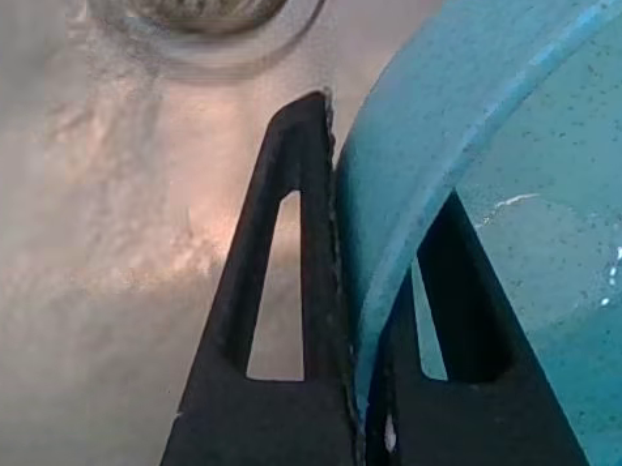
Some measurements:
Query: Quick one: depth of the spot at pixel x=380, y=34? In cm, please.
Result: 41.9
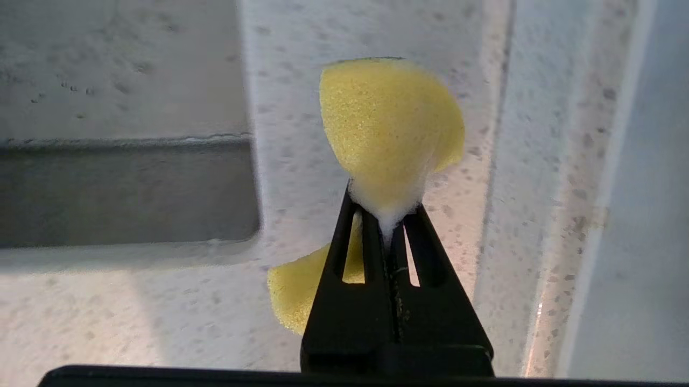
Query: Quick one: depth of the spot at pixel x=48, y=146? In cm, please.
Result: 32.3
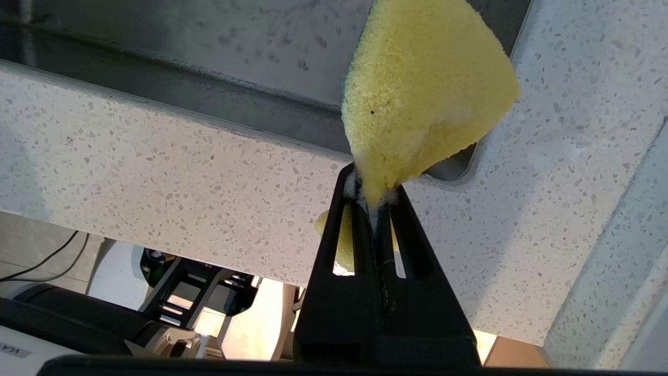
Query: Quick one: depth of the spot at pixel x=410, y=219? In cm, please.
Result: 10.5
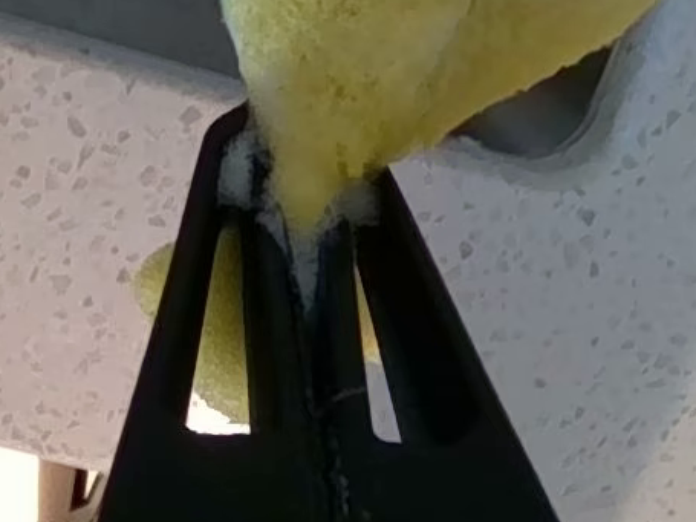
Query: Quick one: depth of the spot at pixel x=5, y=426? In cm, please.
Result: 24.0
